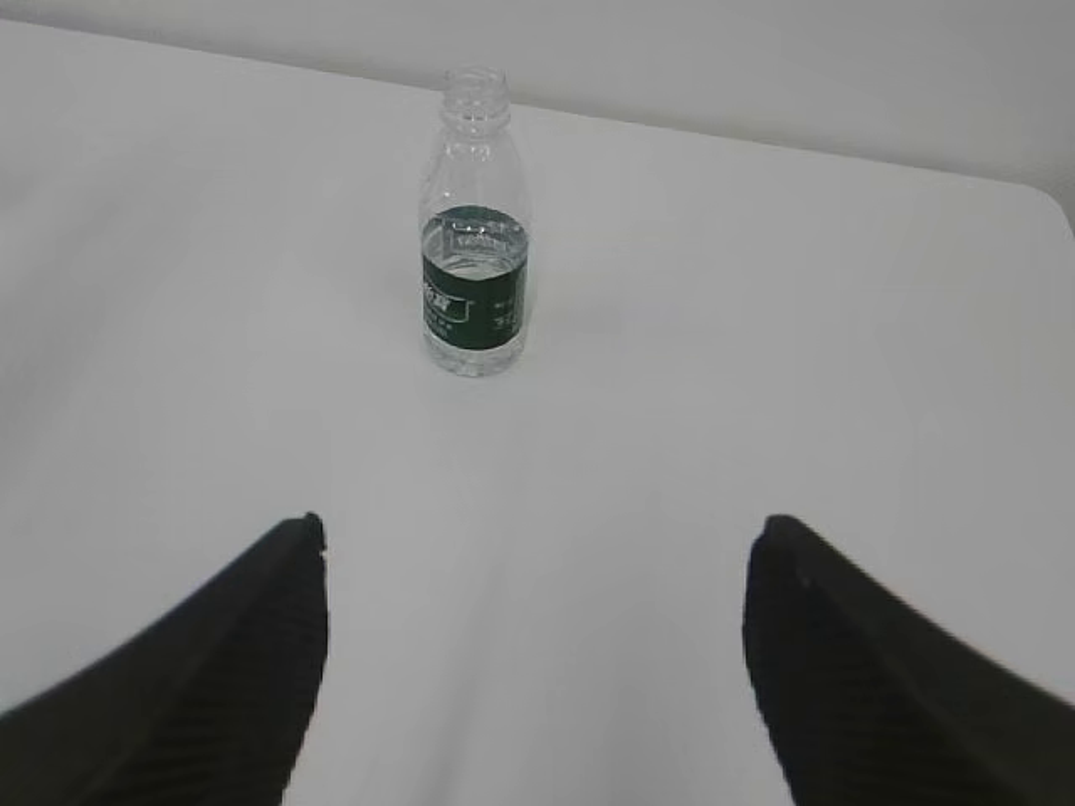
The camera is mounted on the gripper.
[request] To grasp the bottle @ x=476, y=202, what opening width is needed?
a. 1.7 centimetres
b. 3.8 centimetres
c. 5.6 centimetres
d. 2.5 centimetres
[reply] c
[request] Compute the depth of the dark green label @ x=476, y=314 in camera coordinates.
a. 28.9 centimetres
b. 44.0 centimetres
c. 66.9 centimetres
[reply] b
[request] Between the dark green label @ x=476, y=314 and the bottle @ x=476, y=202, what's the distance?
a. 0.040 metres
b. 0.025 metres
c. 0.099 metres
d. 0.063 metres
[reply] d
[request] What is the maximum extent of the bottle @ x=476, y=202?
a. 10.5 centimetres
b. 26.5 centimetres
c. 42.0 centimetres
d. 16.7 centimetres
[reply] d
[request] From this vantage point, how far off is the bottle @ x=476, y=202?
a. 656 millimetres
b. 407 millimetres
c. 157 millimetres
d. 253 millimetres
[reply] b
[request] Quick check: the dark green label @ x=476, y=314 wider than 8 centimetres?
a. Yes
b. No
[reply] b
